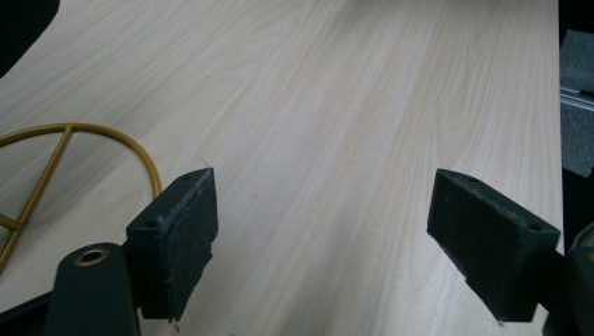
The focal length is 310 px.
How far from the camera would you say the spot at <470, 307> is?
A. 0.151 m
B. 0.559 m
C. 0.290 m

A.

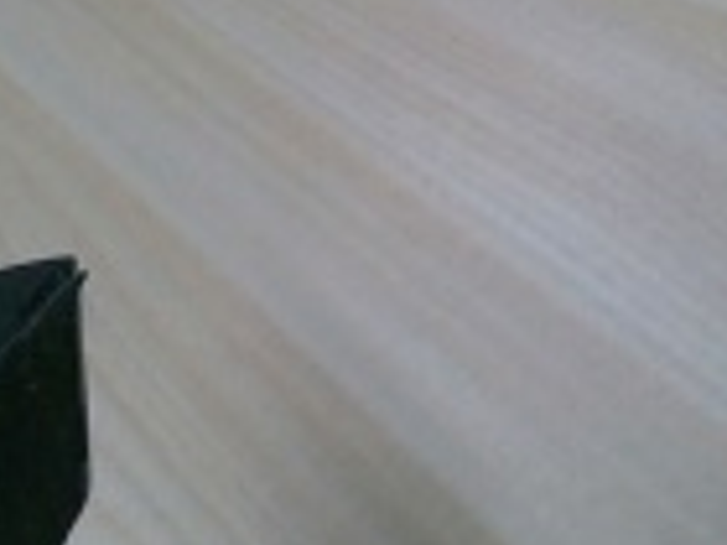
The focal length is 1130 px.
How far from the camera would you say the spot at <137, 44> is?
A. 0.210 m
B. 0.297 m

A.

